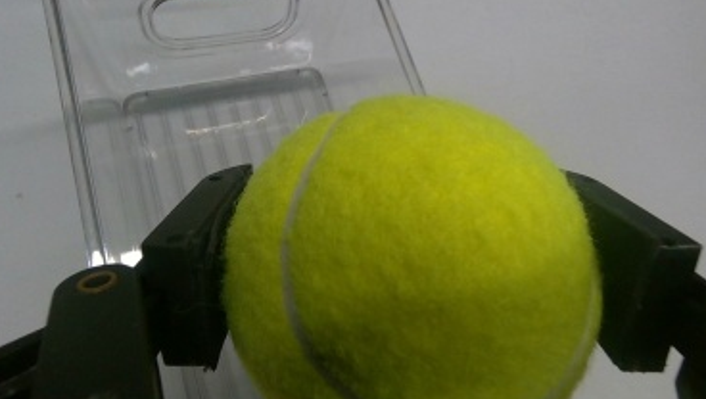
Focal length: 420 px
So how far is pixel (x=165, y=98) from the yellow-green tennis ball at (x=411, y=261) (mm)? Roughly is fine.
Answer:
~166 mm
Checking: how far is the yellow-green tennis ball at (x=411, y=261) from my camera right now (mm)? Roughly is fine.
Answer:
~61 mm
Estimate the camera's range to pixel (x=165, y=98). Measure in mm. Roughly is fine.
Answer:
~187 mm
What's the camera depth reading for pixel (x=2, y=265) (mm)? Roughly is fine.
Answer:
~157 mm
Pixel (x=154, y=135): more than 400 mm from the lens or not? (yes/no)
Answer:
no
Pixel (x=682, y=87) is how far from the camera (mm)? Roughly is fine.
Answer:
~276 mm
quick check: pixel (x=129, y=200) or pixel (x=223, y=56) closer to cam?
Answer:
pixel (x=129, y=200)
